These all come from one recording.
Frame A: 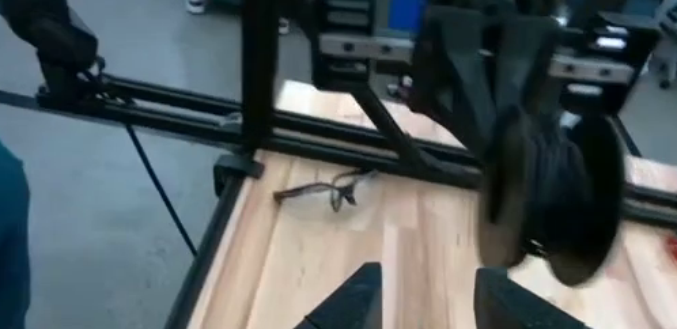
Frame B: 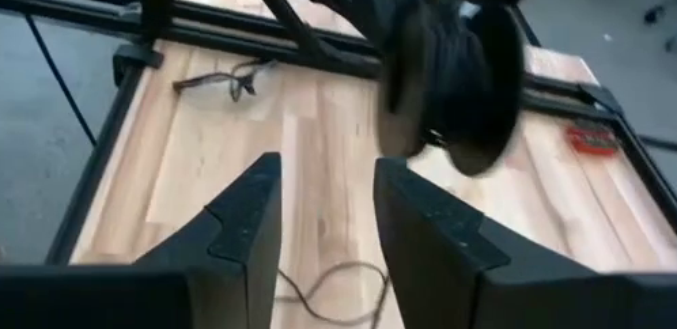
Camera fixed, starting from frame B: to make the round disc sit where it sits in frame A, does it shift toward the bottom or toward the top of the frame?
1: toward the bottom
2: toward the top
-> 1: toward the bottom
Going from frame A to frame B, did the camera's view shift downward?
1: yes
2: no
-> 1: yes
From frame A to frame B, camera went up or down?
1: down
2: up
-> 1: down
